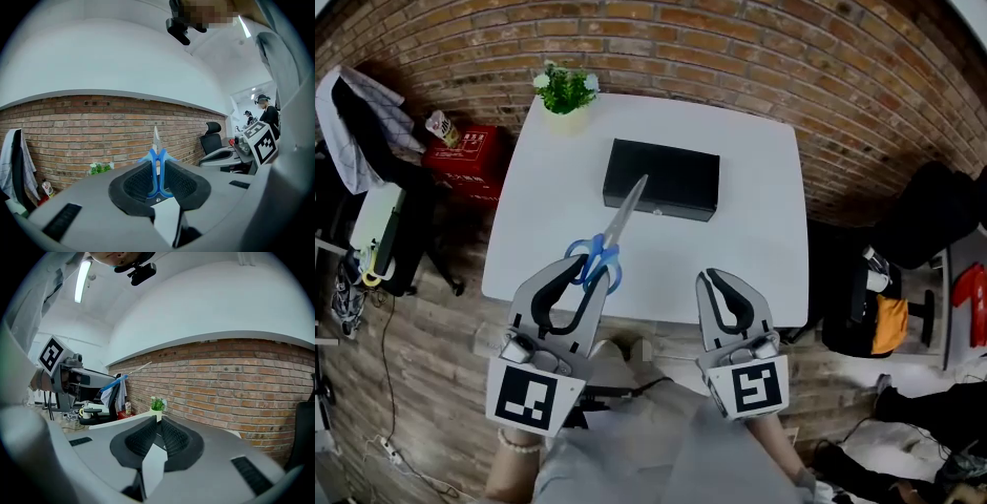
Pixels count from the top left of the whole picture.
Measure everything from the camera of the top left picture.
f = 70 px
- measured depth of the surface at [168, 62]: 82.5 centimeters
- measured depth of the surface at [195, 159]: 102.0 centimeters
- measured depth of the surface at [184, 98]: 85.7 centimeters
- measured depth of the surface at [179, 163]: 9.0 centimeters
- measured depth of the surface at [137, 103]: 71.2 centimeters
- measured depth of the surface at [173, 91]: 77.6 centimeters
